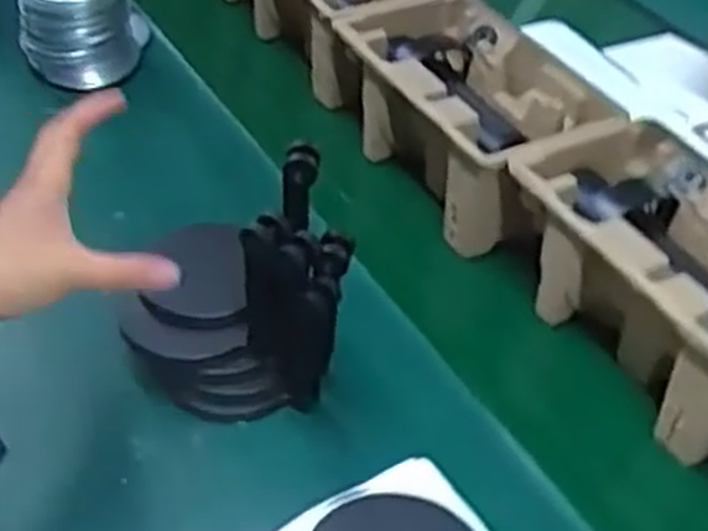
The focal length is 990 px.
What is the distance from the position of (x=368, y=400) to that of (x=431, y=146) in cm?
25.5

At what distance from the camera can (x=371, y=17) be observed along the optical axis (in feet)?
2.805

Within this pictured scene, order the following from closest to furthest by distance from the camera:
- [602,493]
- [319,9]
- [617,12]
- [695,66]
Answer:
[602,493], [319,9], [695,66], [617,12]

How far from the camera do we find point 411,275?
0.837m

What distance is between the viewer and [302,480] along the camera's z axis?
2.019 feet

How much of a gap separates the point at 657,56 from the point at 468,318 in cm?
39.5

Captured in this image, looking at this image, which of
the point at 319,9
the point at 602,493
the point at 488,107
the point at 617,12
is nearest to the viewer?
the point at 602,493

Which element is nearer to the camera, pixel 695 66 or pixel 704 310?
pixel 704 310

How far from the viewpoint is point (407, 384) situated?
66.4 cm

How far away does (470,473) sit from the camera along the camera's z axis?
2.017 ft

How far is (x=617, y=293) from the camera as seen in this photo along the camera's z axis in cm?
65.0

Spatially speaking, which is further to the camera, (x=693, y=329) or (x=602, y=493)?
(x=602, y=493)

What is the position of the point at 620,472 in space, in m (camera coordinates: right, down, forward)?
(0.176, 0.136, 0.665)

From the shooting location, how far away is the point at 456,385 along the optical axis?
66.6cm

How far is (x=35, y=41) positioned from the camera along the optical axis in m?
0.881

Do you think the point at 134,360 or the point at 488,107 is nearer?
the point at 134,360

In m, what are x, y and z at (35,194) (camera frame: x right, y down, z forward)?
(-0.164, -0.036, 0.502)

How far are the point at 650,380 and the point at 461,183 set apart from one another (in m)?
0.195

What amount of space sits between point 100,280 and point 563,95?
43.7 cm

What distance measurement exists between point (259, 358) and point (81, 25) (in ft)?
1.330

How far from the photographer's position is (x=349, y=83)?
0.885m

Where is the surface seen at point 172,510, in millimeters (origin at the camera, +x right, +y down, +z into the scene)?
(-109, 147, 594)

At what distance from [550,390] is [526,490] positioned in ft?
0.430
